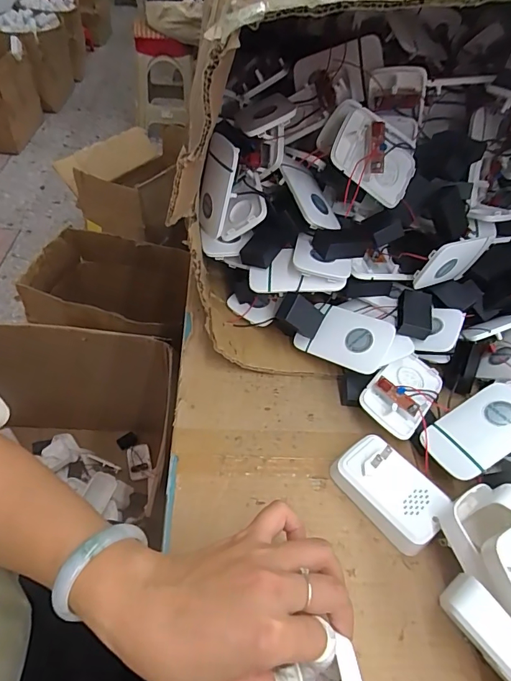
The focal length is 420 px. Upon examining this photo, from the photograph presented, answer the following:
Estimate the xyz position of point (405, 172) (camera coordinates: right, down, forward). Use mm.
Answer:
(154, -173, 435)

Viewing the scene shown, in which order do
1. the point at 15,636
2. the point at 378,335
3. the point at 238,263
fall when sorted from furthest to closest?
the point at 238,263 → the point at 378,335 → the point at 15,636

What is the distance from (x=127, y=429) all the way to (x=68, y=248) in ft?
1.723

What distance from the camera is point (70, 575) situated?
0.249 metres

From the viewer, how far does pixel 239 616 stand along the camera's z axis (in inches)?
8.59

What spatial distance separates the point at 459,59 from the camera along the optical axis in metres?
0.545

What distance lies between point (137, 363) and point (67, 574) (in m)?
0.761

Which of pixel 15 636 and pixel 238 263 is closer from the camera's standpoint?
pixel 15 636

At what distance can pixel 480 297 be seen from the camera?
1.563 ft

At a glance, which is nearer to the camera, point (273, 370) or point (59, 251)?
point (273, 370)

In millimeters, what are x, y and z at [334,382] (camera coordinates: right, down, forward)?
(82, 44, 444)

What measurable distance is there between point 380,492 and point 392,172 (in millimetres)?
311

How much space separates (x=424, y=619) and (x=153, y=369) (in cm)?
79.2

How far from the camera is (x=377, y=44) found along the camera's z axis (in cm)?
44.9

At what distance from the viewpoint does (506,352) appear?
445 millimetres

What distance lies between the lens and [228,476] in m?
0.363

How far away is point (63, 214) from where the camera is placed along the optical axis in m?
1.833

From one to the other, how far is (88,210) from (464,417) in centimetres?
146.5

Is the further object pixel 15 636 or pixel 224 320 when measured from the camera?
pixel 224 320

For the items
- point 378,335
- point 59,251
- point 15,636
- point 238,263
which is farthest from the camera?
point 59,251

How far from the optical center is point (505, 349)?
447mm

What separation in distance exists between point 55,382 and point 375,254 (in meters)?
0.886

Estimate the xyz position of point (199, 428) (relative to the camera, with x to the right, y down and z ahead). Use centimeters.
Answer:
(-5.2, 8.1, 39.2)
